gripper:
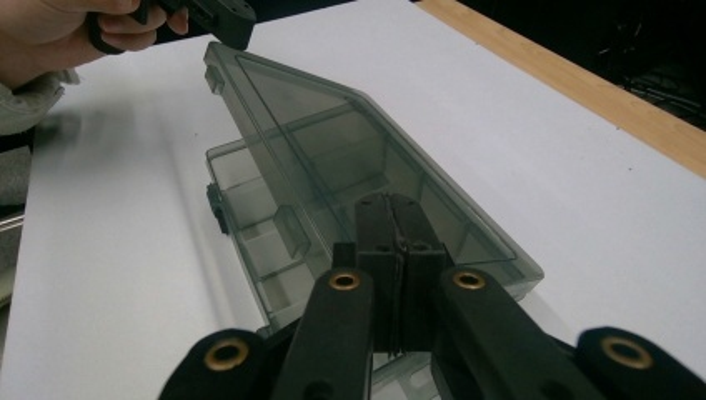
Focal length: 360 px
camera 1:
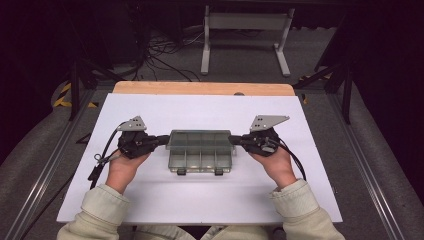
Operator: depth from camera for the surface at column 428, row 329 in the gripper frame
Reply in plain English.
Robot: Close to 80 mm.
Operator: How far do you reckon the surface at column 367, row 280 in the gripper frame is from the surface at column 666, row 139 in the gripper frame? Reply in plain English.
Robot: I get 430 mm.
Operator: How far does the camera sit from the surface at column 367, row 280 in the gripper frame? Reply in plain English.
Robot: It's 72 mm away.
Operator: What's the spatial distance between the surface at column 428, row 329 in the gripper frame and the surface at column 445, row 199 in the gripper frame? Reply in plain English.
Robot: Around 165 mm, point to point.
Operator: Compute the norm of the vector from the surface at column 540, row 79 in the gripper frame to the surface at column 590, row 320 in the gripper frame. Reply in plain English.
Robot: About 318 mm, straight-line.
